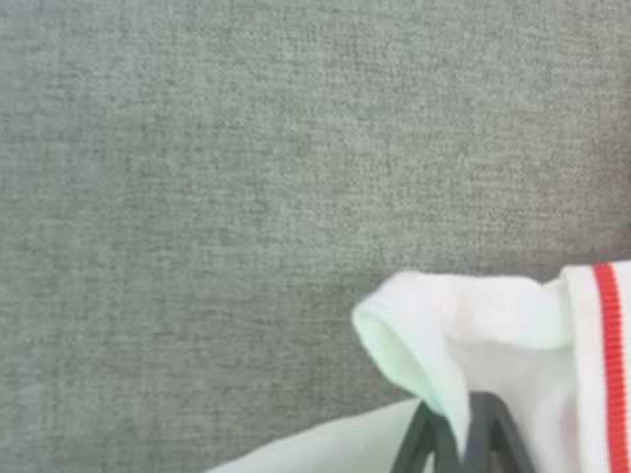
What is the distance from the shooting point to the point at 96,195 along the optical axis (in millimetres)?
128

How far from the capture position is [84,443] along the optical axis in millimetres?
115

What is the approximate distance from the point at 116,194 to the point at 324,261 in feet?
0.125

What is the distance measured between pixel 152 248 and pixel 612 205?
0.091 m

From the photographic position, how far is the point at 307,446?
0.107 m

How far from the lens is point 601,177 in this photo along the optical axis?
13.2 centimetres

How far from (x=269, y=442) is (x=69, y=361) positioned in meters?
0.036

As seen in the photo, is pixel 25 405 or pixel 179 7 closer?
pixel 25 405

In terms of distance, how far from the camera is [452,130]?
0.134 m

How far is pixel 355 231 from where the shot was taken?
127mm

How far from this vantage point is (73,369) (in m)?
0.118

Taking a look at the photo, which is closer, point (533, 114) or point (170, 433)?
point (170, 433)

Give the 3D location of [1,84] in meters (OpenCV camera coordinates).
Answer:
(-0.054, -0.026, 0.134)

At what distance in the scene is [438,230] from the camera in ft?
0.417

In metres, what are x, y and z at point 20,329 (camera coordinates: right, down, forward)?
(-0.049, 0.016, 0.120)

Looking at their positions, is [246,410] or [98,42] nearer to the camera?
[246,410]

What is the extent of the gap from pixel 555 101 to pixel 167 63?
78 millimetres

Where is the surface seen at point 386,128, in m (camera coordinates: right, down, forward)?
(0.014, -0.021, 0.134)

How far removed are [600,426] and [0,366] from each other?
3.90 inches

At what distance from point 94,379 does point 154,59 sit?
61 mm

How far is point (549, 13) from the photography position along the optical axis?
14.5 cm
